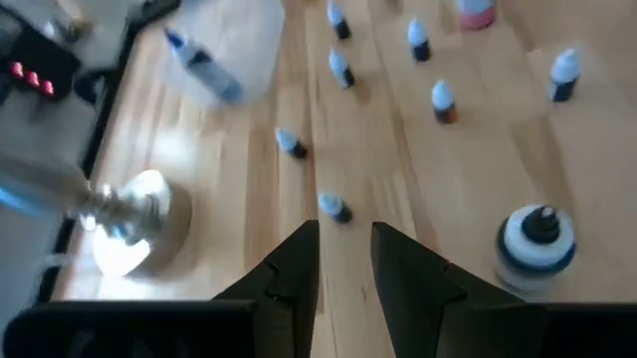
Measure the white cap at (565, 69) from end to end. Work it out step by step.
Real size ≈ 2.3 cm
Endpoints: (565, 51), (565, 82)
Apparent size = 82 − 51 = 31 px
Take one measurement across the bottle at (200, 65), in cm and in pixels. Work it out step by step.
Real size ≈ 3.6 cm
Endpoints: (192, 74), (210, 56)
Apparent size = √((210 − 192)² + (74 − 56)²) = 25 px
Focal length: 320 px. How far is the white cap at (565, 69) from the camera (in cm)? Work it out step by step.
Depth = focal length × real size / apparent size = 320 × 2.3 / 31 = 23.7 cm
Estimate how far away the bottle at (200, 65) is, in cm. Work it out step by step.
Depth = focal length × real size / apparent size = 320 × 3.6 / 25 = 46.1 cm
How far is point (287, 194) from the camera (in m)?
0.352
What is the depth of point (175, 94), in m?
0.538
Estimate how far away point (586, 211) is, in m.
0.234
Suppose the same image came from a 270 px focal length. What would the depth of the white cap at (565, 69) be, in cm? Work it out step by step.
Depth = focal length × real size / apparent size = 270 × 2.3 / 31 = 20.0 cm
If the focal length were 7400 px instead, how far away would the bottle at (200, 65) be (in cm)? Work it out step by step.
Depth = focal length × real size / apparent size = 7400 × 3.6 / 25 = 1065.6 cm
